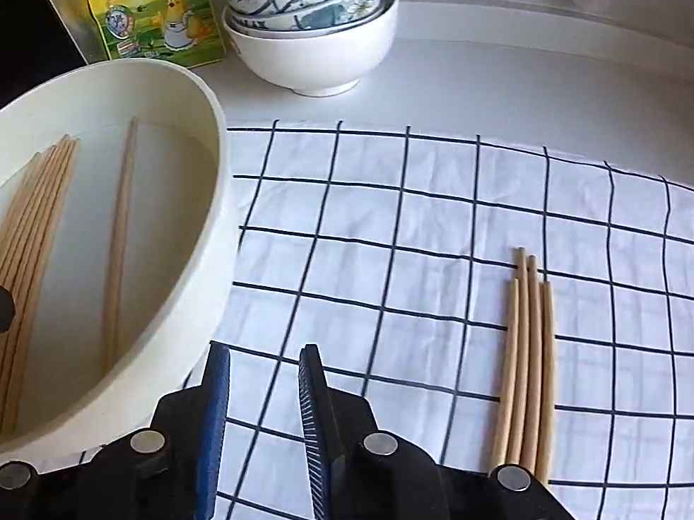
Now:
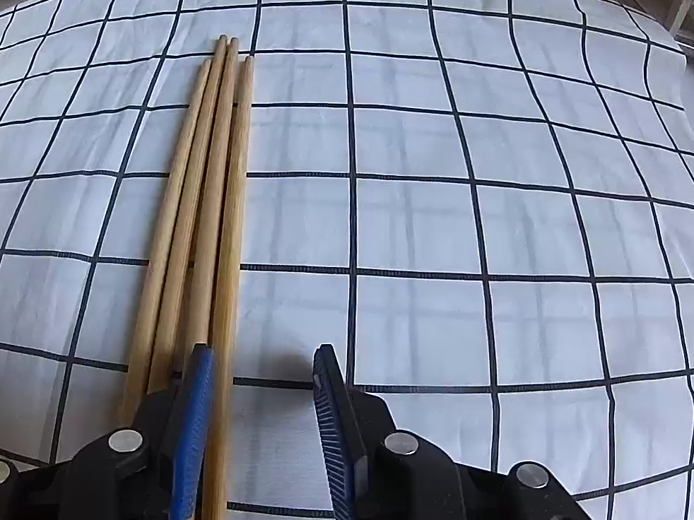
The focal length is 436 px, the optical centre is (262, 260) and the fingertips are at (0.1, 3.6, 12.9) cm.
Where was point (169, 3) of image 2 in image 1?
[465, 188]
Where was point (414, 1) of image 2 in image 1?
[655, 229]
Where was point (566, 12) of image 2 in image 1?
out of view
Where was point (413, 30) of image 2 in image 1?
[651, 260]
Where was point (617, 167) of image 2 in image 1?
out of view
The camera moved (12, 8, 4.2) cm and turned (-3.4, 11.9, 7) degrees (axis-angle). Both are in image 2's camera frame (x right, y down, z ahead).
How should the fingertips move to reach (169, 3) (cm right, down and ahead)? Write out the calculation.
Same point in image 1: (465, 188)
Lens distortion: too large to triangulate
Depth: about 22.1 cm
Right of the camera: about -5.5 cm
Down from the camera: about -15.2 cm
From the fingertips = (right, down, depth) - fingertips = (-5.5, -15.2, 22.1) - (0.1, 3.6, 12.9) = (-5.6, -18.8, 9.2) cm
Between the fingers? no
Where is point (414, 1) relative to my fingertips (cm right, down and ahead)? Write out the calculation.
Same point in image 1: (655, 229)
Lens distortion: too large to triangulate
Depth: about 19.6 cm
Right of the camera: about 8.2 cm
Down from the camera: about -14.1 cm
From the fingertips = (right, down, depth) - fingertips = (8.2, -14.1, 19.6) - (0.1, 3.6, 12.9) = (8.1, -17.7, 6.7) cm
Between the fingers? no
